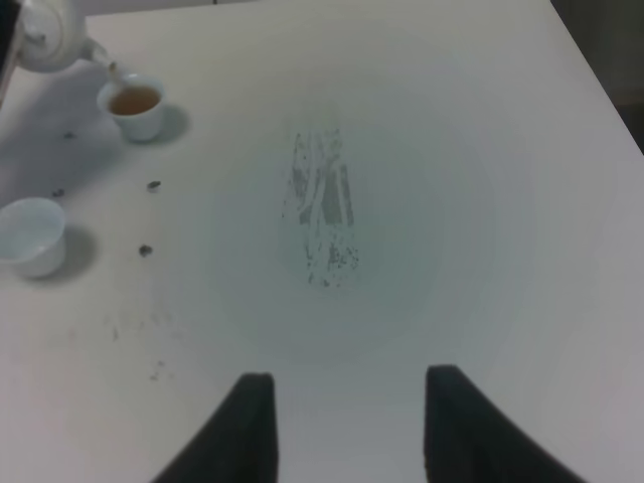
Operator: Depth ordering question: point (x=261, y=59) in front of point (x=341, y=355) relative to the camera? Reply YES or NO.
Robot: NO
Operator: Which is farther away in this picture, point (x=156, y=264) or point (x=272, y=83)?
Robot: point (x=272, y=83)
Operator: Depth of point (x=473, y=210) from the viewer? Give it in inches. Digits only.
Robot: 18.5
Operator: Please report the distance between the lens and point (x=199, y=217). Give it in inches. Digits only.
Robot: 18.7
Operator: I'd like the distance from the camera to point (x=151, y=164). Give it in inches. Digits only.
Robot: 20.2
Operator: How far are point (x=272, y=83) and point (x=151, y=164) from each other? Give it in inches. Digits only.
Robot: 5.7
